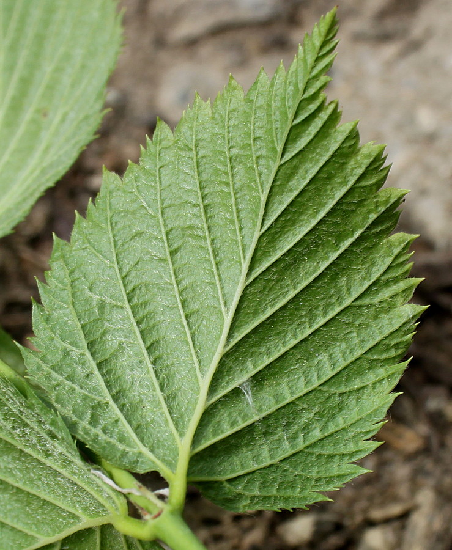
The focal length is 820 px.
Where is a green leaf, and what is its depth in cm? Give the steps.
Pixel: (235, 297)
Opposite edges: (172, 503), (334, 15)
Apparent span = √((334 − 172)² + (503 − 15)²) = 514 px
Real span ≈ 7.7 cm
Distance = focal length × real span ÷ apparent span = 820 × 7.7 ÷ 514 = 12.3 cm
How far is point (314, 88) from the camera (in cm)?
11.8
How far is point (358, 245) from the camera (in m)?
0.120
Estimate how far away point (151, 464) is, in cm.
12.2
